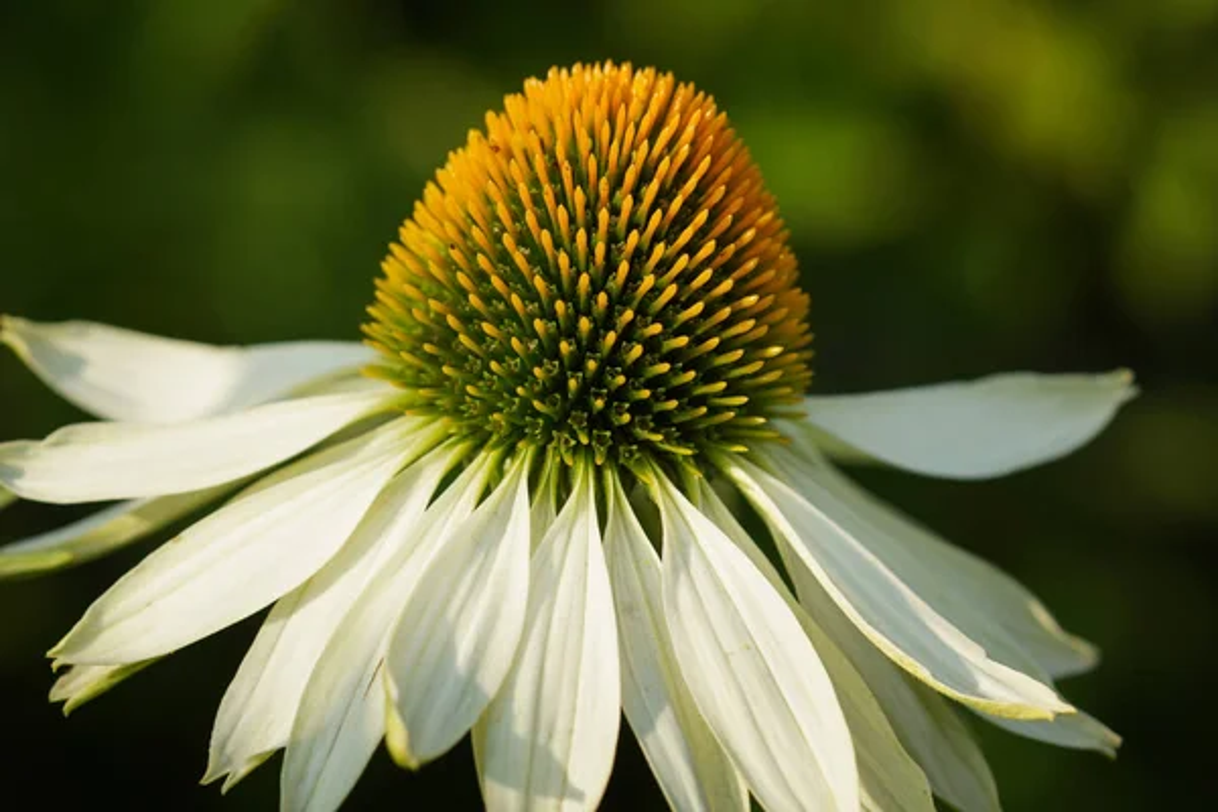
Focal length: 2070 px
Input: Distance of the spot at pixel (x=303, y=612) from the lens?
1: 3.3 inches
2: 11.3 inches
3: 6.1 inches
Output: 3
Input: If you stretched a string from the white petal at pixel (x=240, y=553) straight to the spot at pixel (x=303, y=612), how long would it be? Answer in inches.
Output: 0.3 inches
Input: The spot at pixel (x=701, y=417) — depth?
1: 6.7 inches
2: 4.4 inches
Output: 1
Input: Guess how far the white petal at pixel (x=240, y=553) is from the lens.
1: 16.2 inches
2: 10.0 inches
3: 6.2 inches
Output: 3
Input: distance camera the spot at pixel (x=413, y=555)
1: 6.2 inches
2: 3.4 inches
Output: 1
